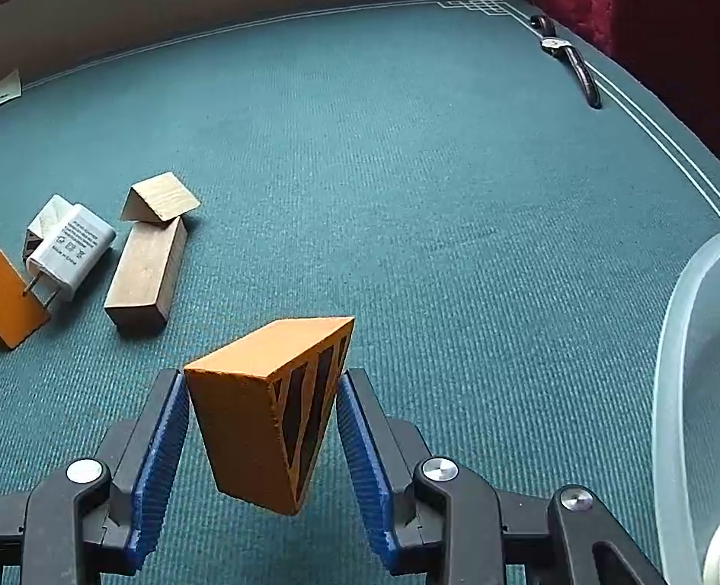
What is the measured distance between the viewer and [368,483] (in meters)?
0.086

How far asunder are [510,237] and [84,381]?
0.679 ft

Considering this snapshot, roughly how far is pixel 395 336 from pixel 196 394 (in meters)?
0.097

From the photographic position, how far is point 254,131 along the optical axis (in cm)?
29.7

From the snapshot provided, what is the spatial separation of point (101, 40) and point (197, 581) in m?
0.621

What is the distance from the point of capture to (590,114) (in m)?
0.288

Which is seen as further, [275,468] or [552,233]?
[552,233]

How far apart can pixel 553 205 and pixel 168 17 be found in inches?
20.33

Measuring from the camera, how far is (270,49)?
39.5 centimetres

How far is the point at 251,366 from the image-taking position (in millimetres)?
103

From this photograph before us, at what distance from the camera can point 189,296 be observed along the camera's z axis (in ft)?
0.679

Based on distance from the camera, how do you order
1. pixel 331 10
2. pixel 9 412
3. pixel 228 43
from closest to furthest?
pixel 9 412 < pixel 228 43 < pixel 331 10

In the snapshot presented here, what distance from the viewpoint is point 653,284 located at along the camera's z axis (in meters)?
0.193

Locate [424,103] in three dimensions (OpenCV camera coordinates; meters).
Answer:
(0.048, -0.128, 0.305)

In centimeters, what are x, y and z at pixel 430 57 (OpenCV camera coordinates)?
(6.7, -19.3, 35.7)

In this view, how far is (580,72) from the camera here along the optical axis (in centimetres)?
30.3

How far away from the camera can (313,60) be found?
36.9 centimetres

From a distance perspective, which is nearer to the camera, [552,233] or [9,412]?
[9,412]

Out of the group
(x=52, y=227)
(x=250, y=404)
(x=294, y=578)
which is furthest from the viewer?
(x=52, y=227)

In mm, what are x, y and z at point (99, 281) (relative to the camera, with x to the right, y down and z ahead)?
(-133, -4, 216)

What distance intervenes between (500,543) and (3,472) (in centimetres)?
19.3

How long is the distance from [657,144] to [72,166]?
42.3 centimetres

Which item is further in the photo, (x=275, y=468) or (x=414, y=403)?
(x=414, y=403)
